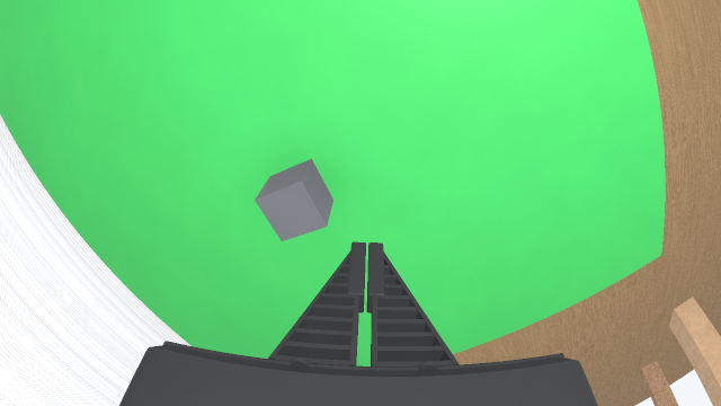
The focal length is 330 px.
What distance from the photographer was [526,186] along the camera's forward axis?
210 millimetres

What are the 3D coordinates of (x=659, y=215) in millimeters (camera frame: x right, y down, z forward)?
(277, 12, 214)

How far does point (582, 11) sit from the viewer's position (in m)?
0.146

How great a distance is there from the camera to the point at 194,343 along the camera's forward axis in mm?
336

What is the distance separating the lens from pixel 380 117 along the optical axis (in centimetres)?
19.3

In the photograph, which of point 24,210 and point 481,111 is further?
point 24,210

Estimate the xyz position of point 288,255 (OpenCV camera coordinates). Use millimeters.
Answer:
(-56, 41, 251)

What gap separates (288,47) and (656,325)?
2.779 meters

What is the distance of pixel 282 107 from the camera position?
0.192 m

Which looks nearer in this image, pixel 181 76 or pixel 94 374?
pixel 181 76

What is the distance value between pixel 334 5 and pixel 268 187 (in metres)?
0.115

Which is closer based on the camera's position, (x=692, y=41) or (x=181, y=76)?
(x=181, y=76)

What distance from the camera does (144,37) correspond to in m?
0.167

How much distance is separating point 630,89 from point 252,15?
254 millimetres

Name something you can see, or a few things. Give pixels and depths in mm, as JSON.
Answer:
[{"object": "cube", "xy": [295, 201], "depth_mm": 187}]

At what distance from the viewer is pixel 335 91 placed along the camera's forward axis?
0.186 meters

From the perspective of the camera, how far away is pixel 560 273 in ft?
0.820

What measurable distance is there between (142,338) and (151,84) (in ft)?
1.728
